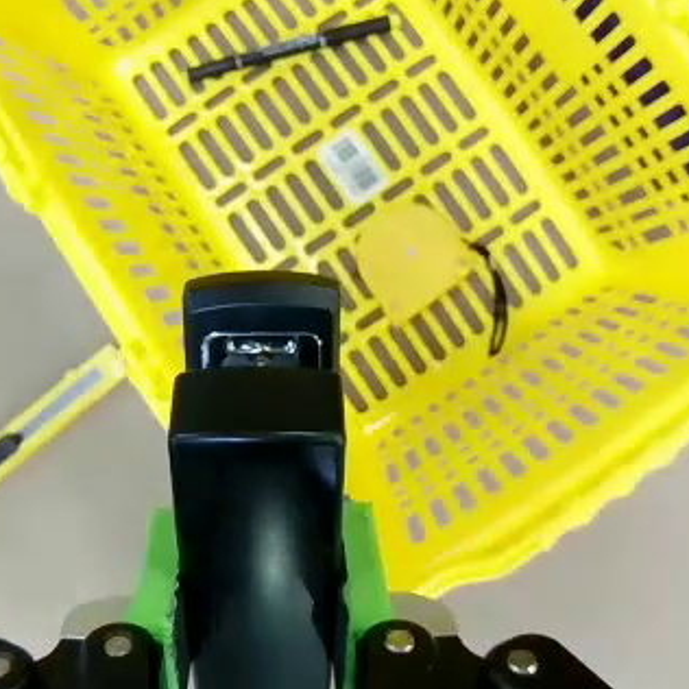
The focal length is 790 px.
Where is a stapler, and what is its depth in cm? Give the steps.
Pixel: (256, 487)
Endpoints: (178, 528), (344, 526)
Size in pixels = √((344 - 178)² + (528 - 526)²) = 166 px
Actual size ≈ 2.5 cm
Depth = focal length × actual size / size in pixels = 790 × 2.5 / 166 = 11.9 cm
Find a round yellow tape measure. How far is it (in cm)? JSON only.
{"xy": [408, 251], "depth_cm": 43.6}
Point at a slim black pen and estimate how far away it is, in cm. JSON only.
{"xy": [291, 46], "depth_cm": 45.2}
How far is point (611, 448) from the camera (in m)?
0.273
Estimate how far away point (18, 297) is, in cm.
49.1
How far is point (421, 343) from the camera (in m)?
0.457
